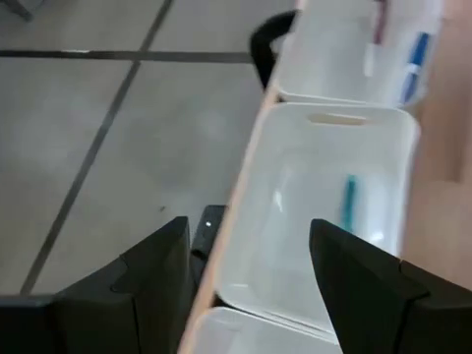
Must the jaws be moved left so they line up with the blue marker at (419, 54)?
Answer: No.
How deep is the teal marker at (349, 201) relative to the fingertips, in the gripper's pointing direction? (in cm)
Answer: 19.6
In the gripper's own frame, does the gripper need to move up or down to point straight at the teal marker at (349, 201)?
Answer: down
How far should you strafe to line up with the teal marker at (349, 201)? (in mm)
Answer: right: 113
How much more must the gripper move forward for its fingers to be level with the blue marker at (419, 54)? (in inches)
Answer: 11.4
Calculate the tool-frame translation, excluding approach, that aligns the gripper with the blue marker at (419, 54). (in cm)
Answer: right: 20.8, up: 6.7
